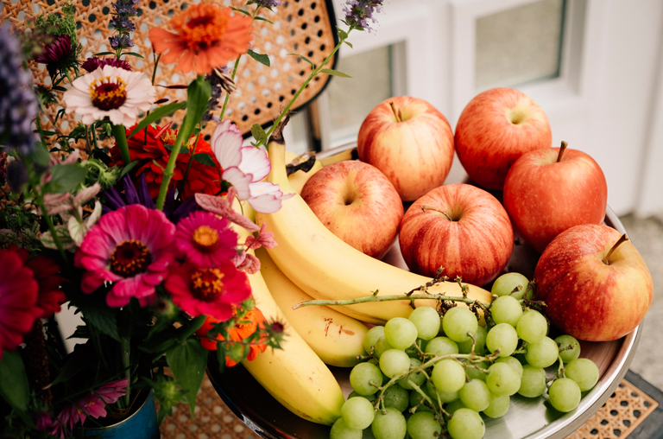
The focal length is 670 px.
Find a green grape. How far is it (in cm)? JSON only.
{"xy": [510, 285], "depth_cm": 43.6}
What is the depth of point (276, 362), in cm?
39.2
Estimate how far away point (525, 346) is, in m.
0.404
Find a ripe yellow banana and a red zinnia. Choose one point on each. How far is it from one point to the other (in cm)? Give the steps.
Ripe yellow banana: pixel (337, 257), depth ≈ 44.6 cm
Red zinnia: pixel (160, 159), depth ≈ 35.2 cm
Offset in the image plane ≈ 11.1 cm
Depth offset = 44.6 - 35.2 = 9.4 cm
Total distance = √(offset in the image plane² + depth offset²) = √(11.1² + 9.4²) = 14.5 cm
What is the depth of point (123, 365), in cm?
34.3
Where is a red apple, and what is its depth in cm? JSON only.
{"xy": [593, 283], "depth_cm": 40.7}
